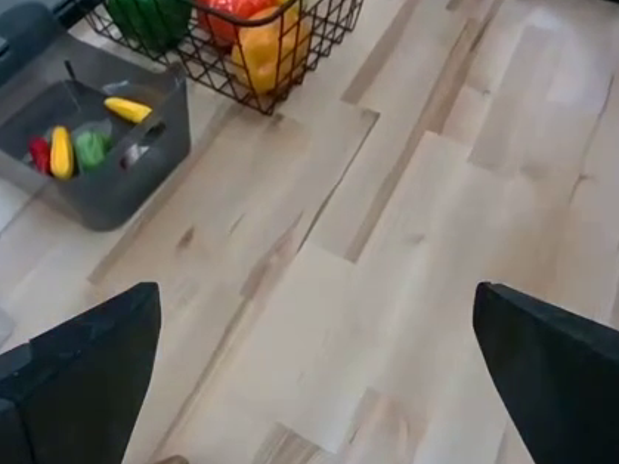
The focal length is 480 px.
Listing the green pepper at (92, 142) and the orange pepper at (266, 74) by position from left to right, someone accidentally reversed the order. Which ended up first, the orange pepper at (266, 74) or the green pepper at (92, 142)? -> the orange pepper
When the orange pepper at (266, 74) is pulled away from the small red pepper at (40, 149), which side of the orange pepper at (266, 74) goes first, right or left? -> right
If I crop the image to keep only what lies left of the gripper, will the small red pepper at (40, 149) still be in the crop? -> yes
Suppose the green pepper at (92, 142) gets nudged to the left in the picture; would it end up more centred? -> no
